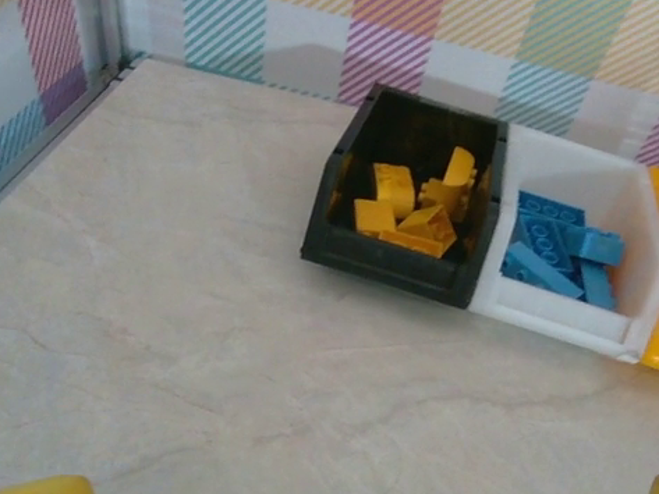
Query: the depth at the white plastic bin @ (x=595, y=181)?
Result: approximately 46.8 centimetres
Query: For the small black open-top plastic bin @ (x=397, y=128), is its width over 20 centimetres? (Y/N)
Result: N
Query: dist the white plastic bin @ (x=595, y=181) to the small black open-top plastic bin @ (x=397, y=128)?
Result: approximately 17.6 centimetres
Query: I'm trying to figure out if the blue brick @ (x=590, y=244) or the small black open-top plastic bin @ (x=397, y=128) is closer to the camera. Which?
Result: the blue brick
